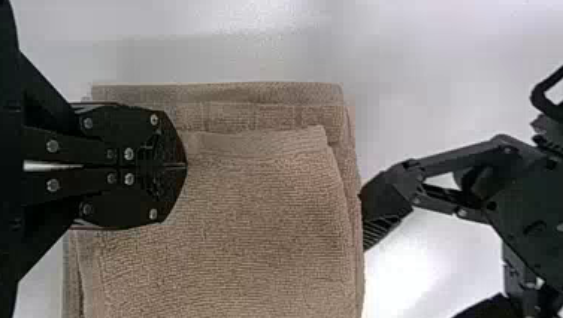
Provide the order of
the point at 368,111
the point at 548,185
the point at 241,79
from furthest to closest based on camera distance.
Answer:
the point at 368,111 > the point at 241,79 > the point at 548,185

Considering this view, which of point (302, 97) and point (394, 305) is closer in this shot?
point (302, 97)

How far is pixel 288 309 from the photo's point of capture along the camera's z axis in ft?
0.71

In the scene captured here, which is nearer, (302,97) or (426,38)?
(302,97)

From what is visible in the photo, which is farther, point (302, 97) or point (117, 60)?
point (302, 97)

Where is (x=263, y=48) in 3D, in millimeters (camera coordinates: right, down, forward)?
(-13, -82, 244)

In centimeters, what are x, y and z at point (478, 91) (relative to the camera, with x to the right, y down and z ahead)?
(21.4, -7.3, 34.2)

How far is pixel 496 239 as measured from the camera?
376 mm

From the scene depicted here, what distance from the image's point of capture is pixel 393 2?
28.7 cm

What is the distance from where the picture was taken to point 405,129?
30.6cm

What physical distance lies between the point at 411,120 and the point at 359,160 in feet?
0.23

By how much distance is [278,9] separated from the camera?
0.805 ft

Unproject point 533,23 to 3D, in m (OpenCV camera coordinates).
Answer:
(0.296, -0.160, 0.368)

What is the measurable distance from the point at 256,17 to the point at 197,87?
0.225ft

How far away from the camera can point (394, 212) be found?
19.8 cm

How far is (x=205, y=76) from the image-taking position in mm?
228

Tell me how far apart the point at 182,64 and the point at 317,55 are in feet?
0.35

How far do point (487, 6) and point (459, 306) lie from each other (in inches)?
13.12

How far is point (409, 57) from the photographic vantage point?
30.1 cm

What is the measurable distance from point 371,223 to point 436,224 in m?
0.17

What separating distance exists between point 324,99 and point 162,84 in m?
0.12

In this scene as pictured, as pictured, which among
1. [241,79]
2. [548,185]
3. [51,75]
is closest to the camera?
[548,185]

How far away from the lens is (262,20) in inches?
9.48
